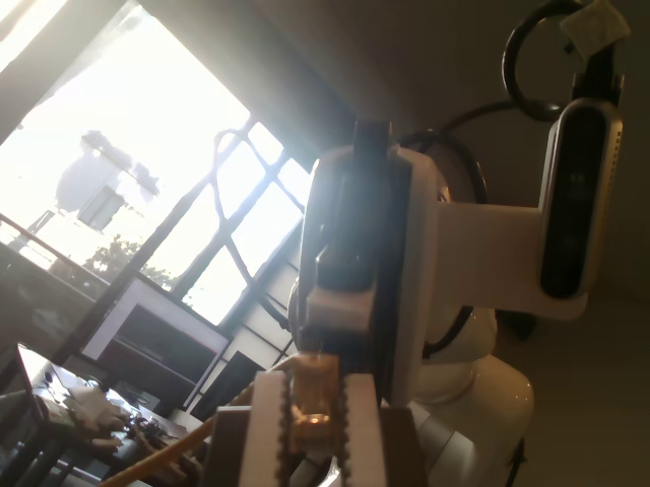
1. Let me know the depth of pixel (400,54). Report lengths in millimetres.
about 2244 millimetres
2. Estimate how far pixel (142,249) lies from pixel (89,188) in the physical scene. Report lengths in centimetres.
about 37.1 centimetres
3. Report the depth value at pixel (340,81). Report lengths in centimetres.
about 254.1 centimetres
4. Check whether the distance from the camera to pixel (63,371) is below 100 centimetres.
no
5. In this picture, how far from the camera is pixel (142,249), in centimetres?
about 301.4 centimetres
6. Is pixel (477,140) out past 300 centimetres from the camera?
no
